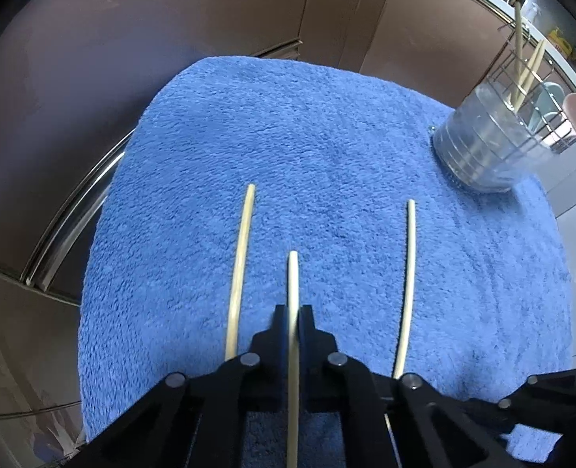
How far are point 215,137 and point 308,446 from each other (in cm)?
20.5

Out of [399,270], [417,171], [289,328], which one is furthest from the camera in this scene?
[417,171]

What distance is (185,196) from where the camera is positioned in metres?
0.140

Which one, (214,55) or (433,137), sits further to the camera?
(214,55)

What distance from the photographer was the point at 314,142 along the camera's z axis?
6.67 inches

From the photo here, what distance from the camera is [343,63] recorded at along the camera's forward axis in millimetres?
627

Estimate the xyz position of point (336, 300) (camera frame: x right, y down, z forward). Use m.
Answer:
(0.026, 0.036, 0.125)

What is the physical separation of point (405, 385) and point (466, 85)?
3.375 feet

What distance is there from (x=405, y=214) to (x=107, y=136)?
0.896 feet

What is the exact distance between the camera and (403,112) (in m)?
0.207

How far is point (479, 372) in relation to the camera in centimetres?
11.1

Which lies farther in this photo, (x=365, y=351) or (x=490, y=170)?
(x=490, y=170)

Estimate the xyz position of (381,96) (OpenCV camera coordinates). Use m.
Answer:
(0.097, -0.147, 0.212)

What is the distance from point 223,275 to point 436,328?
0.435 feet

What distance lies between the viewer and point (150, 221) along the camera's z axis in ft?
0.431

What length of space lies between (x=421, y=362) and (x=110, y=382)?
0.602 ft

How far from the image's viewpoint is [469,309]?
131 mm

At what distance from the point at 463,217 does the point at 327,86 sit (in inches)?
6.86

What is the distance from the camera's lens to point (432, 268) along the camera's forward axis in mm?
140

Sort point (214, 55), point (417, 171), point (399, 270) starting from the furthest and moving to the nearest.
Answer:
1. point (214, 55)
2. point (417, 171)
3. point (399, 270)

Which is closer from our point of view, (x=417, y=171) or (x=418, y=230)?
(x=418, y=230)

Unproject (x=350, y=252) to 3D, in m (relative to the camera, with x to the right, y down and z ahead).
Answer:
(0.037, 0.010, 0.137)

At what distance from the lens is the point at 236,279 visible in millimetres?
121
